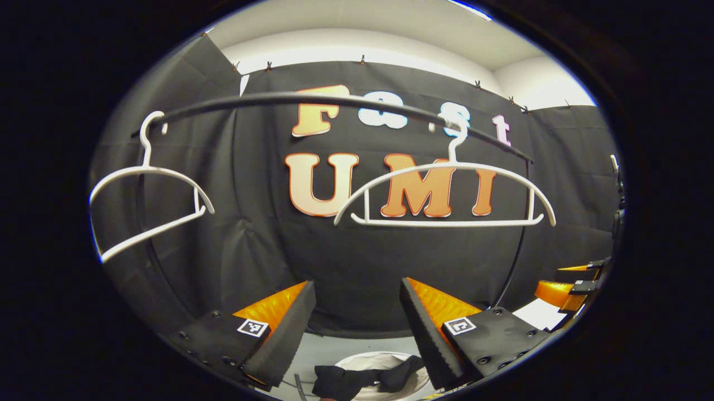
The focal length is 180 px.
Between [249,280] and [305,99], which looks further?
[249,280]

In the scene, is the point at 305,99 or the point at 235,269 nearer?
the point at 305,99

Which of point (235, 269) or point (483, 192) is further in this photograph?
point (483, 192)

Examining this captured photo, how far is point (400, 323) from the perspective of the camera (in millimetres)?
988

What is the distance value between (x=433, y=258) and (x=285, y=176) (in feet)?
3.030

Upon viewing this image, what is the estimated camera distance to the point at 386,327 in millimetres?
994

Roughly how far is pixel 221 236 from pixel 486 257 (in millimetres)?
1518

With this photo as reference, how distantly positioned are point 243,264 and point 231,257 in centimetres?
8.8

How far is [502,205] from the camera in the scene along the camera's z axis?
824 millimetres

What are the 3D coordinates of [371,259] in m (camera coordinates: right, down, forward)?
(0.075, 0.330, 0.889)

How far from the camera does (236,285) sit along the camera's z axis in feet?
2.174

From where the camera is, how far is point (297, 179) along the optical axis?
0.813 meters

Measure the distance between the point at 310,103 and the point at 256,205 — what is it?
2.614 feet

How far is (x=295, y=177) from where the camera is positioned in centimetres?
81.1

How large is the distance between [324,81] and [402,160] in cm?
66.0

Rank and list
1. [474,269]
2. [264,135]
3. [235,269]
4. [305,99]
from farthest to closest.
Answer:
[474,269]
[264,135]
[235,269]
[305,99]

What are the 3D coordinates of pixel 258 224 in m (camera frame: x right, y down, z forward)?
(-0.520, 0.122, 0.831)

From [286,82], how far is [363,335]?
1.971 m

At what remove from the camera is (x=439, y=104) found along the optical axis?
756 millimetres

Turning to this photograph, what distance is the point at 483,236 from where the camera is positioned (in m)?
0.861

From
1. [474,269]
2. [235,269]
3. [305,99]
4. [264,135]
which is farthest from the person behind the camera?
[474,269]

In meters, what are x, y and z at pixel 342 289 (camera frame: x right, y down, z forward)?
(-0.089, 0.572, 0.937)

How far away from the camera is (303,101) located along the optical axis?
0.596 ft
